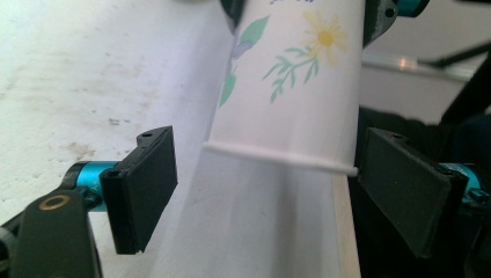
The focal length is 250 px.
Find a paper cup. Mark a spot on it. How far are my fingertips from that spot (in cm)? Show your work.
Where the fingertips would meet: at (267, 155), depth ≈ 11.4 cm
Paper cup: at (285, 119), depth ≈ 8.6 cm
Ahead = object depth − fingertip depth = 8.6 − 11.4 = -2.8 cm
Right of the fingertips ≈ 0.4 cm
Down from the fingertips ≈ -1.4 cm
Straight-line distance = √(ahead² + right² + down²) = √((-2.8)² + 0.4² + (-1.4)²) = 3.2 cm
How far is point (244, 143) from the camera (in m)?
0.09
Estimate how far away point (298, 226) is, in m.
0.15
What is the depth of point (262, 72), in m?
0.09
